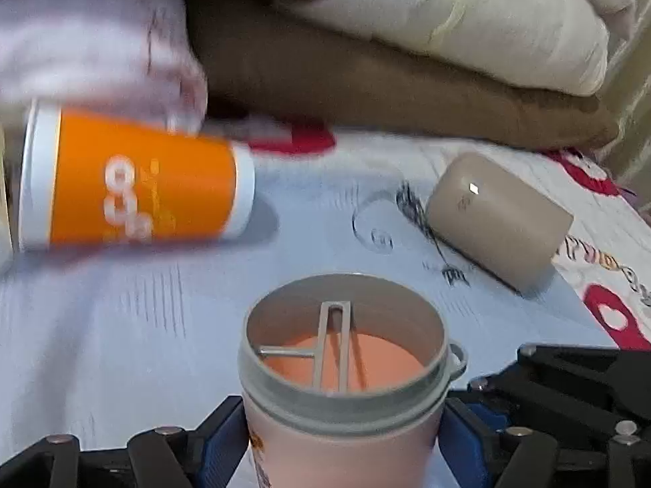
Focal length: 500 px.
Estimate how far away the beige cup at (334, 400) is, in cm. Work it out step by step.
Actual span: about 5.1 cm
Edge pixels: (242, 389), (441, 413)
Apparent span = sqrt((441 - 242)^2 + (413 - 389)^2) = 200 px
Depth = focal length * actual span / apparent span = 500 * 5.1 / 200 = 12.8 cm
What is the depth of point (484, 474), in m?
0.10
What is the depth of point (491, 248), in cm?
36.4
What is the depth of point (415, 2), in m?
0.42
